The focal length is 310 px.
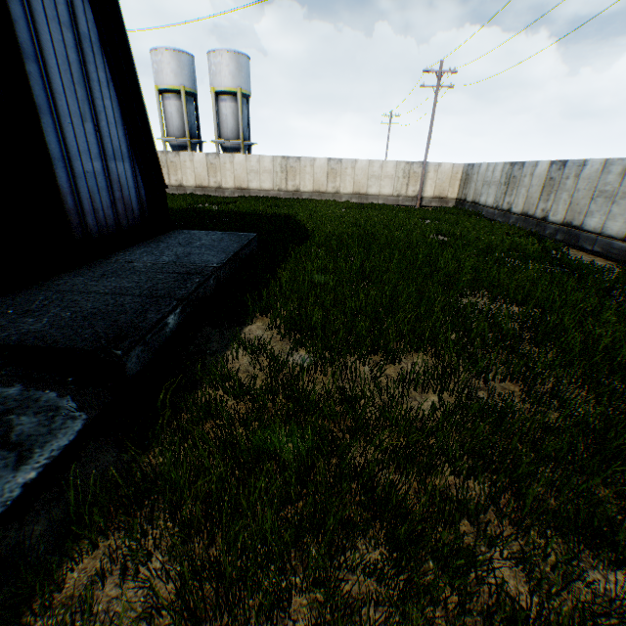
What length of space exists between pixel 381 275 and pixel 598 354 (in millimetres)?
5114

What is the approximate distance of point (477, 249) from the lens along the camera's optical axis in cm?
1185

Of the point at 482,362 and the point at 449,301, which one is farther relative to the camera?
the point at 449,301

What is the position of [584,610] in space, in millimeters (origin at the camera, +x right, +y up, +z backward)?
(1868, -2050, -2154)

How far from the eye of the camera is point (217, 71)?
99.7 feet

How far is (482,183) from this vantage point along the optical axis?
23688 millimetres

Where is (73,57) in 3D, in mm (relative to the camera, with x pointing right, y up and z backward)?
(-5498, 5880, -7195)

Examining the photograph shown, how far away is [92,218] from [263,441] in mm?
7945

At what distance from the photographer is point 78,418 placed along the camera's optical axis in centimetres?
367

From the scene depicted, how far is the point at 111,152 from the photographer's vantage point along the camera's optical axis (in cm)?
858

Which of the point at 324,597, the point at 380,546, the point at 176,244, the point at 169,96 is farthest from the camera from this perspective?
the point at 169,96

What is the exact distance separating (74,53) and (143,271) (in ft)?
17.4

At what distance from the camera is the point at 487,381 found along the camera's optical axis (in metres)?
4.67

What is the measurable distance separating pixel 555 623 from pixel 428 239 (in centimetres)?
1301

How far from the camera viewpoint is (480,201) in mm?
23828

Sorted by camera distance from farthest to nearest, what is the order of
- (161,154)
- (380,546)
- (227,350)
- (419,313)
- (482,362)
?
1. (161,154)
2. (419,313)
3. (227,350)
4. (482,362)
5. (380,546)

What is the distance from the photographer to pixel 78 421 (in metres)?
3.64

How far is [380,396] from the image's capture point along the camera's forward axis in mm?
4398

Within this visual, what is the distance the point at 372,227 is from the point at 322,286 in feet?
28.4

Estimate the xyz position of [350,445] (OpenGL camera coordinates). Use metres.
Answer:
(0.43, -1.52, -3.59)

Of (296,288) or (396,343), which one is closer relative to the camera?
(396,343)

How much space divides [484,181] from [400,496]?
2642cm

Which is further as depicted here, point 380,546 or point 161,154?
point 161,154
